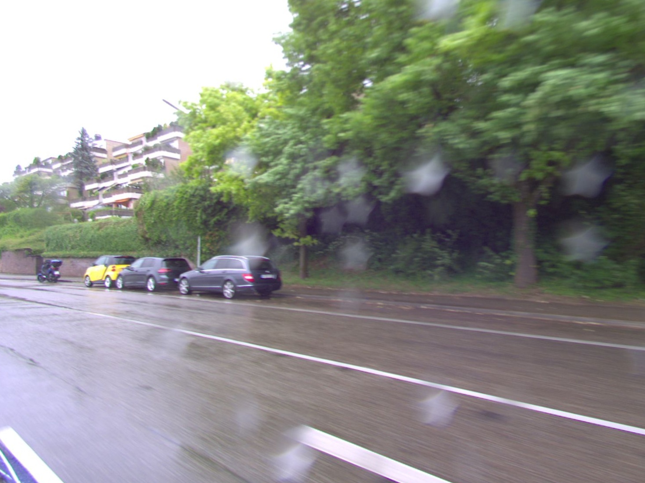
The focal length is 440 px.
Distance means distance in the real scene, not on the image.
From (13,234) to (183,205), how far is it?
1111 inches

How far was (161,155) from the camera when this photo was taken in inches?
2187

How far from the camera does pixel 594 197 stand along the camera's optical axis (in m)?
17.4

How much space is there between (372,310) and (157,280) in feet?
34.3

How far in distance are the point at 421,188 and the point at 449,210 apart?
160 centimetres

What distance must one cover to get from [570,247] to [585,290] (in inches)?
107

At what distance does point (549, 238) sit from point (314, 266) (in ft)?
38.9

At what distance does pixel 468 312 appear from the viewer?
11.3 meters

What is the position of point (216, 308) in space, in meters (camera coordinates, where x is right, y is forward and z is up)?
(-2.93, 12.34, -1.81)

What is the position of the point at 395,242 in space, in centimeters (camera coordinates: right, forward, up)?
(372, 2176, -6)

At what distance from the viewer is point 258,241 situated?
80.8 feet

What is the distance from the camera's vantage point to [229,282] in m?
14.8

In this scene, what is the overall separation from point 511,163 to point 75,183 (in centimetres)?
7467

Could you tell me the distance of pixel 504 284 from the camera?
14086mm

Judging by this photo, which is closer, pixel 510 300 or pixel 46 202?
pixel 510 300

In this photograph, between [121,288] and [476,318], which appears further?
[121,288]

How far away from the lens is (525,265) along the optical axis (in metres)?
13.6

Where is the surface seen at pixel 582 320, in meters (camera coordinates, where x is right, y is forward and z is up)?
(5.87, 9.46, -1.72)

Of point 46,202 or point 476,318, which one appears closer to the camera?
point 476,318

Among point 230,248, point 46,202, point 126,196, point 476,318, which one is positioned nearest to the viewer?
point 476,318

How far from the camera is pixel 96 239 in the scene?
2941 centimetres

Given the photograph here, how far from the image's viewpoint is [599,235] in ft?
42.3

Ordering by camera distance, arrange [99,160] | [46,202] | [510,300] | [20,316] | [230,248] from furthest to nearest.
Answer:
[99,160], [46,202], [230,248], [510,300], [20,316]
